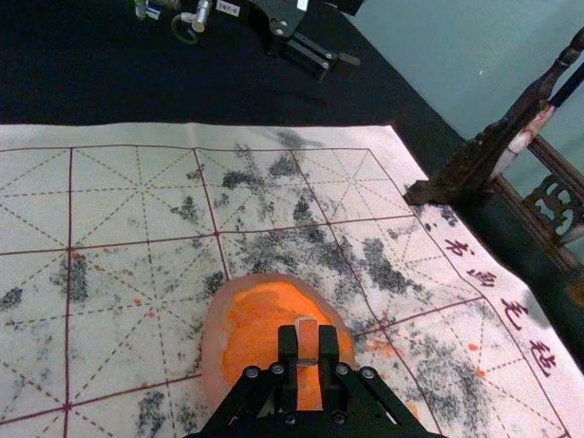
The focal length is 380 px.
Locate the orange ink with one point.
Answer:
(258, 316)

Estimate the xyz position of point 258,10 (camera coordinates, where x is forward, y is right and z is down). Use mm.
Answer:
(282, -25, -159)

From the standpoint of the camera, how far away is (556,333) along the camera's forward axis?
0.304 meters

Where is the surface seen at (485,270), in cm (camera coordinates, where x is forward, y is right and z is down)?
(33.4, 17.3, 4.6)

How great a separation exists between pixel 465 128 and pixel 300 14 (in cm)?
30.6

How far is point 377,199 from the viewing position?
0.366 m

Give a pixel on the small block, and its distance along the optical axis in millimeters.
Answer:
[306, 345], 151 millimeters

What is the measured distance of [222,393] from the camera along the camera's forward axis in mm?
198

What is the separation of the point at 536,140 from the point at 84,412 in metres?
0.361

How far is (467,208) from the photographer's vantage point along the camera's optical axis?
392 millimetres

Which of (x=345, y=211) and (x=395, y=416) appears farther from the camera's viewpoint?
(x=345, y=211)

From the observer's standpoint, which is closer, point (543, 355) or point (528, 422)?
point (528, 422)

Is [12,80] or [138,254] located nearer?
[138,254]

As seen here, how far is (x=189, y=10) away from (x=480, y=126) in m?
0.374

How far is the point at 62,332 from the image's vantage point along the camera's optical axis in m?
0.209

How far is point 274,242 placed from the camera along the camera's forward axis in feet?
0.971

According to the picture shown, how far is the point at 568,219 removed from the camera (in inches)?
11.42

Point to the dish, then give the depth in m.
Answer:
[213,356], 0.210 m

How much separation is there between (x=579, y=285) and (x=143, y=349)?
0.934 ft

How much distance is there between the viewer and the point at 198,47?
46.7 cm
